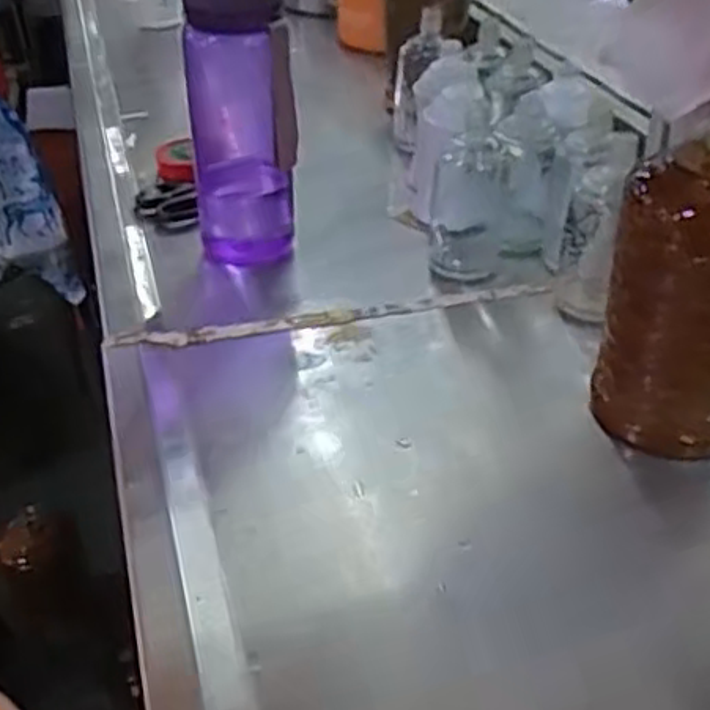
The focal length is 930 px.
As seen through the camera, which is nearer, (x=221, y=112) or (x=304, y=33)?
(x=221, y=112)

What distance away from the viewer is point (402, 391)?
22.74 inches

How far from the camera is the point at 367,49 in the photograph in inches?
43.78

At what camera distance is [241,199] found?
68.8cm

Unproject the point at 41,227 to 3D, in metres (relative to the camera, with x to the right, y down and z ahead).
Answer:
(-0.365, -0.149, 1.067)

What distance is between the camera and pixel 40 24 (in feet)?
7.974

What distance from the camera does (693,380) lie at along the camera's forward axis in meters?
0.510

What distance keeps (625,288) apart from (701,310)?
0.041 metres

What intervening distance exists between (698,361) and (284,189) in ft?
1.038

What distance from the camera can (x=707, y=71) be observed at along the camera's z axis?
0.534 metres

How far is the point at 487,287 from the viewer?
689 millimetres

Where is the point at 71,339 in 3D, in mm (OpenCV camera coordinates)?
(-580, -33, 1881)

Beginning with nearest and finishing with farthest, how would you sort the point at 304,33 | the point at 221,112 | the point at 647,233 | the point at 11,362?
the point at 647,233
the point at 221,112
the point at 304,33
the point at 11,362

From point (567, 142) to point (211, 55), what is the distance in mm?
257

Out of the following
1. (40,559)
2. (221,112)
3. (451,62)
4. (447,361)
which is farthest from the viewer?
(40,559)

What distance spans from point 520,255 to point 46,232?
23.68 inches

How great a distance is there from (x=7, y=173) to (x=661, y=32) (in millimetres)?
774

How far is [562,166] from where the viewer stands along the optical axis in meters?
0.679

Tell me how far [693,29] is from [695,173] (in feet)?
0.331

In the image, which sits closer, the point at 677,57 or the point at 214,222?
the point at 677,57

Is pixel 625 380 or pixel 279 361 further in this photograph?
pixel 279 361

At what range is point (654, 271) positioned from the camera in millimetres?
488

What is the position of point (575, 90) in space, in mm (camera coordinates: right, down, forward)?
(168, -202, 715)
